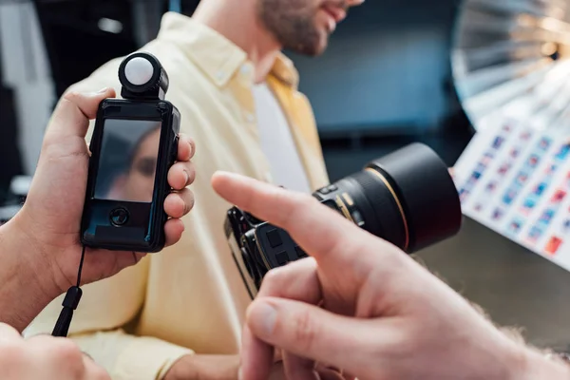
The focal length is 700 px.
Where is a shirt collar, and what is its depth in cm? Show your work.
Position in the image: (217, 50)
Endpoints: (161, 28), (297, 85)
Apparent size = √((297 - 161)² + (85 - 28)²) = 147 px
True size ≈ 18.8 cm
Depth = focal length · true size / apparent size = 700 · 18.8 / 147 = 89.5 cm
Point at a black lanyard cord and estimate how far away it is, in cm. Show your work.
Position in the image: (69, 304)
Endpoints: (60, 336), (85, 247)
Apparent size = √((85 - 60)² + (336 - 247)²) = 92 px
True size ≈ 7.5 cm
Depth = focal length · true size / apparent size = 700 · 7.5 / 92 = 57.1 cm
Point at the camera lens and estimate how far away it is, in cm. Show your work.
Position in the image: (405, 199)
Endpoints: (339, 180), (461, 214)
Apparent size = √((461 - 339)² + (214 - 180)²) = 127 px
True size ≈ 12.4 cm
Depth = focal length · true size / apparent size = 700 · 12.4 / 127 = 68.3 cm
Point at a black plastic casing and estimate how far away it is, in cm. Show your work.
Position in the image: (140, 213)
Endpoints: (119, 249), (147, 101)
Apparent size = √((147 - 119)² + (249 - 101)²) = 151 px
True size ≈ 12.6 cm
Depth = focal length · true size / apparent size = 700 · 12.6 / 151 = 58.4 cm
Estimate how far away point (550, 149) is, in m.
0.81
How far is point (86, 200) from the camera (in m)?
0.59
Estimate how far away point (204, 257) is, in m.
0.78
